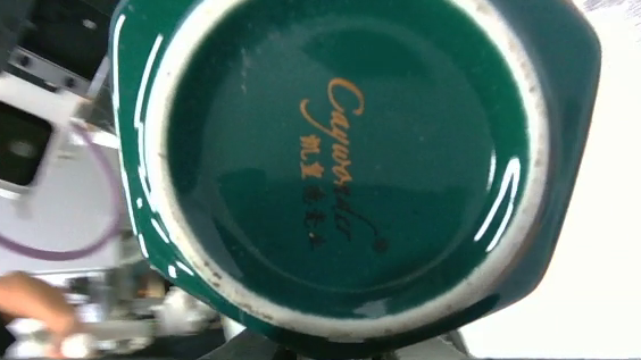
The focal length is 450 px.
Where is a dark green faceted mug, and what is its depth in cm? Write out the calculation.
Location: (354, 125)
Endpoints: (122, 155), (581, 155)
Apparent size = 581 - 122 = 459 px
Real size ~ 8.6 cm
Depth = focal length * real size / apparent size = 450 * 8.6 / 459 = 8.4 cm
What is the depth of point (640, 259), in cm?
31.8
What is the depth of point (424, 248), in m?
0.09
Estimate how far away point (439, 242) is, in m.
0.09
